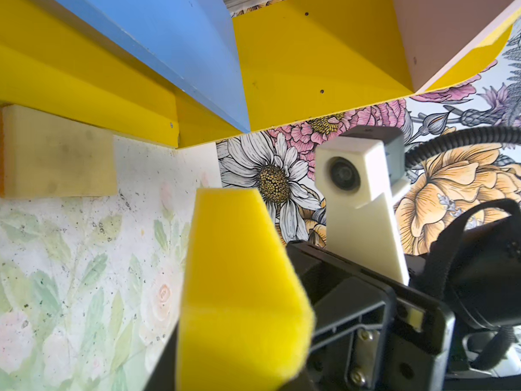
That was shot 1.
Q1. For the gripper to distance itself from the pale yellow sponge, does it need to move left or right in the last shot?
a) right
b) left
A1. a

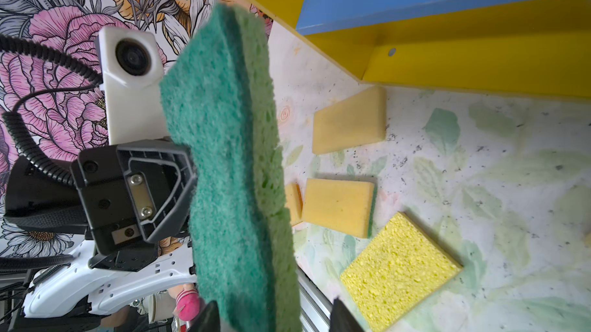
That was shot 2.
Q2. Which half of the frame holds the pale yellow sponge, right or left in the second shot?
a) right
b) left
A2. a

